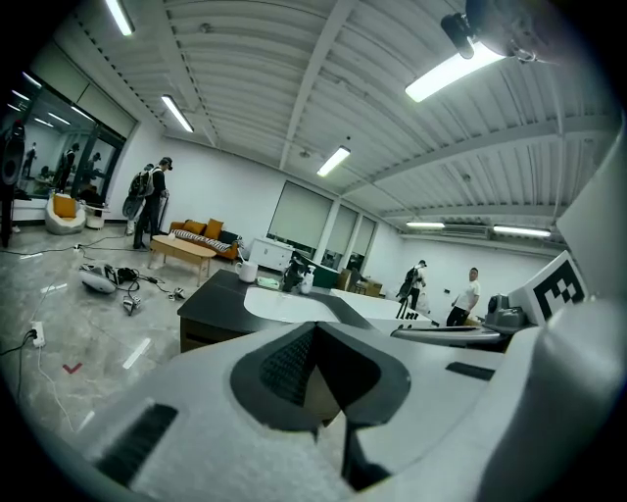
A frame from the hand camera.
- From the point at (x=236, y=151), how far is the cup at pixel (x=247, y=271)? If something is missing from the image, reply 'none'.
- 4.11 m
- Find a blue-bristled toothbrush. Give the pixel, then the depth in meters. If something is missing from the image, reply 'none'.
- none
